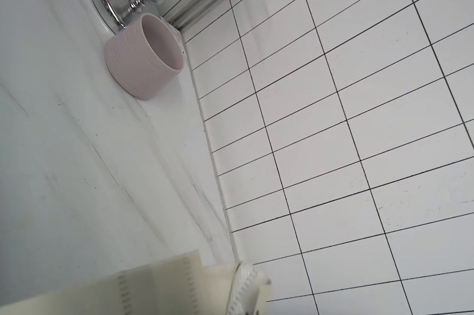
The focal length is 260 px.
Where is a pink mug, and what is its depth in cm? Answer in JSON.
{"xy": [142, 52], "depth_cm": 39.3}
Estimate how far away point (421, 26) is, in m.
0.452
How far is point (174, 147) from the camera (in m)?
0.500
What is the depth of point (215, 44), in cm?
64.6
